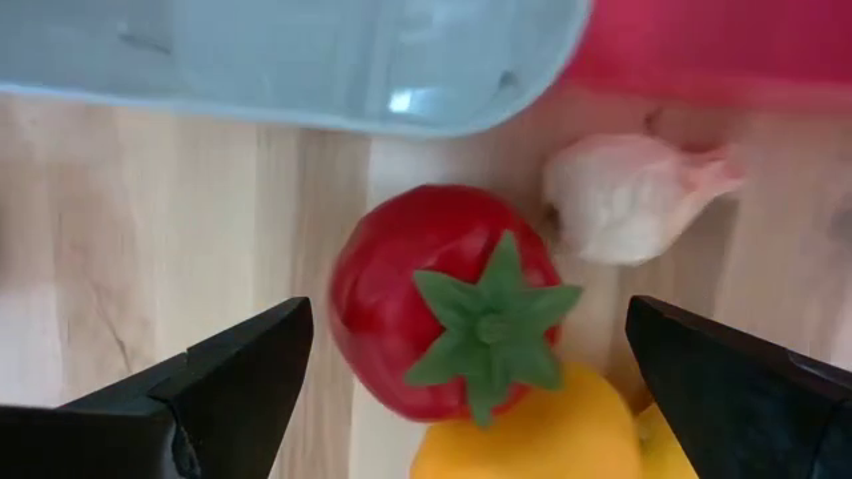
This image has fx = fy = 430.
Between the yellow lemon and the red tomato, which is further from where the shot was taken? The yellow lemon
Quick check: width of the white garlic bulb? ~46 millimetres
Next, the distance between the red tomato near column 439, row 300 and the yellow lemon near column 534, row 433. ~56 millimetres
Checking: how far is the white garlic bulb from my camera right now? ~114 millimetres
